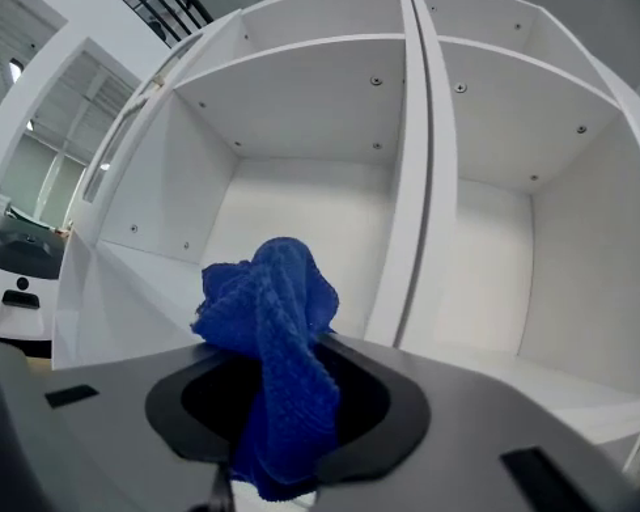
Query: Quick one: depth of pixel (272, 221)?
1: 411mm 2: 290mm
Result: 1
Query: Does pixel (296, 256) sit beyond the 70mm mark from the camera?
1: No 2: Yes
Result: 2
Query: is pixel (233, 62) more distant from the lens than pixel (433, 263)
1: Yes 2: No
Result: 1
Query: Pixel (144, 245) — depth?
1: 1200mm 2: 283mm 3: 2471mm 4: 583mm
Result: 2
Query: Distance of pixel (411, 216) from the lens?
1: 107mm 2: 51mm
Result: 1
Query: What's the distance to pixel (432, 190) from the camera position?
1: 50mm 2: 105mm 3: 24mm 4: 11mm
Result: 2
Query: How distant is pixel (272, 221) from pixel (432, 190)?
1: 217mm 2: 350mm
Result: 2
